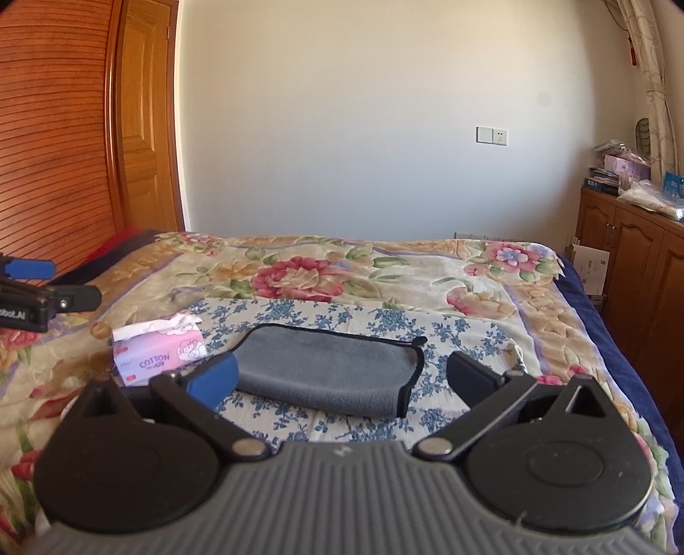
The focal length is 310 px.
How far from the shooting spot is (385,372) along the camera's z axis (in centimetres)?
43.7

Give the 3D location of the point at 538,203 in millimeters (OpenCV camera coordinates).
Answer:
(1077, -419, 1478)

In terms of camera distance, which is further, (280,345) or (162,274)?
(162,274)

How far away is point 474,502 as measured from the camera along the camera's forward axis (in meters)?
0.039

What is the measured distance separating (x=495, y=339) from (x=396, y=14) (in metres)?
1.675

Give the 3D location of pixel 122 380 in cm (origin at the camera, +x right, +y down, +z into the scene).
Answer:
(-35.6, 16.2, 39.7)

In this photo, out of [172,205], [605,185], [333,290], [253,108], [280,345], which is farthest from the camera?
[172,205]

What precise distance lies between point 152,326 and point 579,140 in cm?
199.2

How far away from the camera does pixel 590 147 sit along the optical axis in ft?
4.115

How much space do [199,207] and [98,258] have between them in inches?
49.16

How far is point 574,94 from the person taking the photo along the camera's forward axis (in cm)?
116.2

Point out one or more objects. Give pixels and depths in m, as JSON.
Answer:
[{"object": "wooden door", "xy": [145, 128], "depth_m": 1.459}]

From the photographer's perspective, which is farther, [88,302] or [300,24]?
[300,24]

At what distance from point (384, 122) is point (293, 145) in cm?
52.7

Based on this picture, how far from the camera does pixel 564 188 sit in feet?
4.587

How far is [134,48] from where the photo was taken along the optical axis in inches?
45.23

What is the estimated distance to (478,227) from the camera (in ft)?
5.312

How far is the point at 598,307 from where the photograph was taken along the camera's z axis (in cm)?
115.1
